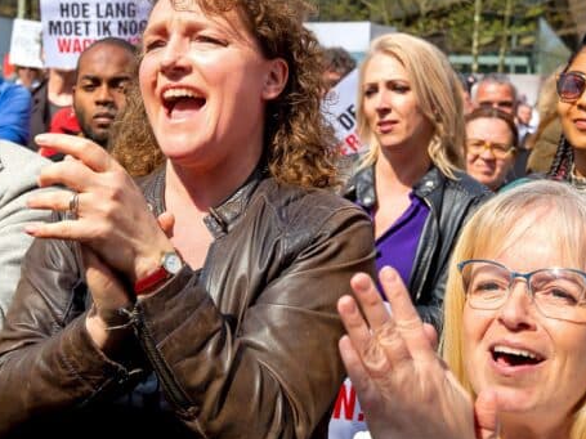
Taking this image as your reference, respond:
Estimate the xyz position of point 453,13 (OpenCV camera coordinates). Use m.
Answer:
(3.97, -5.10, 25.51)

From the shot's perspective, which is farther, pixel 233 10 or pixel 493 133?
pixel 493 133

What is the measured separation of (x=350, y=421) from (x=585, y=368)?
153 cm

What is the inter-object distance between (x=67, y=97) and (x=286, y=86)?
582 cm

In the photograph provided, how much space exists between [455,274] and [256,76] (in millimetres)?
636

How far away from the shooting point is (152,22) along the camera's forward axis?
2.36 metres

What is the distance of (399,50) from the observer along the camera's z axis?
4514mm

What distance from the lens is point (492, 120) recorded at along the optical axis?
6349 millimetres

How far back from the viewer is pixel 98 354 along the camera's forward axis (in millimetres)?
1851

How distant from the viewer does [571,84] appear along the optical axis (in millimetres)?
3837

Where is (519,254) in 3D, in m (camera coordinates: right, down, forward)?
(0.46, 0.07, 2.12)

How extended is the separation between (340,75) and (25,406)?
552cm

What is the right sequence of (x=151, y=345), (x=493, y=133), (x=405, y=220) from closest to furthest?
(x=151, y=345), (x=405, y=220), (x=493, y=133)

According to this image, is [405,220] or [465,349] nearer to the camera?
[465,349]

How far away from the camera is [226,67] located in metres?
2.29

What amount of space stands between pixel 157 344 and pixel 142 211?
9.2 inches

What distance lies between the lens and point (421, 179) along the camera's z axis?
4285 mm

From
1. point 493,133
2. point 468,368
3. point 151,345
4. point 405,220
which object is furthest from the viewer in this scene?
point 493,133

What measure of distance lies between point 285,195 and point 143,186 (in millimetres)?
385

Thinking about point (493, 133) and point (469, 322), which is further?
point (493, 133)

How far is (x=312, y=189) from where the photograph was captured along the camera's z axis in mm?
2331

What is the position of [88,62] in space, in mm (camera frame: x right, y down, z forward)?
(-1075, -825, 5374)

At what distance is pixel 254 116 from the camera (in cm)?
237
